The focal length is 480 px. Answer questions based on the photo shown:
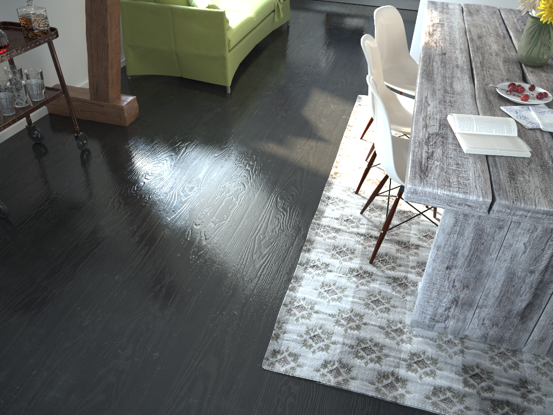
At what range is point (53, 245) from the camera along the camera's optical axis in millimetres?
2245

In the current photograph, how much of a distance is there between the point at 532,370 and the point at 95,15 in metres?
2.90

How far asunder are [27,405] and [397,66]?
2.74m

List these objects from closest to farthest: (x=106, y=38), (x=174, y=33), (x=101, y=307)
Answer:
(x=101, y=307)
(x=106, y=38)
(x=174, y=33)

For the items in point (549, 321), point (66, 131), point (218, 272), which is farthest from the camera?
point (66, 131)

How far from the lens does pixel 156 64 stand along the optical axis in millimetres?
3869

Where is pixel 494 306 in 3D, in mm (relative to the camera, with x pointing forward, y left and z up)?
(1754, -800, -361)

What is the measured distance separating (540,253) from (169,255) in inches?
59.5

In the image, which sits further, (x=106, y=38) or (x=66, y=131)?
(x=66, y=131)

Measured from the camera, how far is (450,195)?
1.32 meters

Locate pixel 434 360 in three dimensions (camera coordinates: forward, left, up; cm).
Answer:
(179, -59, -57)

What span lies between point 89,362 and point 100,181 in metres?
1.24

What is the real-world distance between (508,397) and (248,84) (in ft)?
9.90

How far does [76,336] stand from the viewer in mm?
1827

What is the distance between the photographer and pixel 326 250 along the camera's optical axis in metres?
2.28

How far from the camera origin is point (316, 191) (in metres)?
2.70

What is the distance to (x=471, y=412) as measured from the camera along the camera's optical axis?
1.63 m

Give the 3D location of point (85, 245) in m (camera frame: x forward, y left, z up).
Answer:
(2.26, 0.90, -0.18)

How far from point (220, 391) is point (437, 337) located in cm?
86

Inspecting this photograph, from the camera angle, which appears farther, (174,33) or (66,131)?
(174,33)

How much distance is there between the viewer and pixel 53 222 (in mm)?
2382

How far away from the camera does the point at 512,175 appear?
4.58 ft

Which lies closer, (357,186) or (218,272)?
(218,272)
